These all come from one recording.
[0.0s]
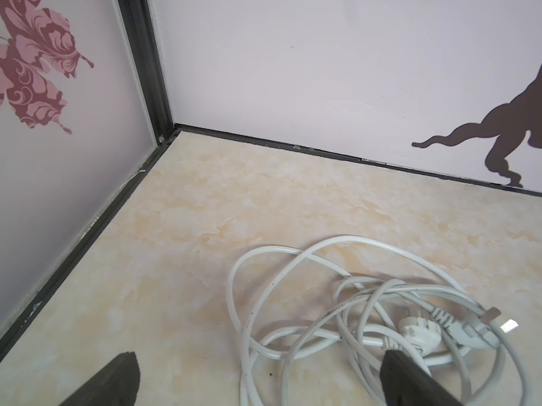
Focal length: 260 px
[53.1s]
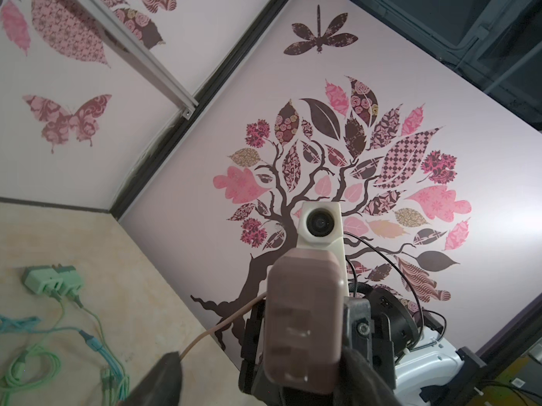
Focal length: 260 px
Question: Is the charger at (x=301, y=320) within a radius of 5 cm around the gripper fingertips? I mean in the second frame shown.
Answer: yes

